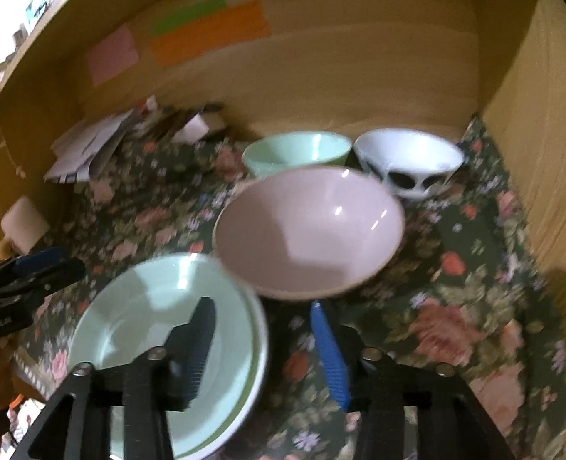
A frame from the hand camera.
Question: Say the depth of the green plate at (x=132, y=300). (Unit: inches) Number only.
Answer: 8.6

Question: How far back from the lens is the point at (x=285, y=283), in inches? Number only.
Answer: 8.7

Question: How much further from the camera does the point at (x=142, y=286) appear to be than the point at (x=286, y=389), in inches? Number only.
Answer: 2.9

Question: Distance from the green plate at (x=132, y=300) to the point at (x=181, y=218), in inches? Number only.
Answer: 5.8

Question: I need to know which of the point at (x=132, y=105) and the point at (x=407, y=92) is farther from the camera.
Answer: point at (x=132, y=105)

Question: Which one is more distant from the lens: the point at (x=139, y=261) or the point at (x=181, y=218)?
Answer: point at (x=181, y=218)

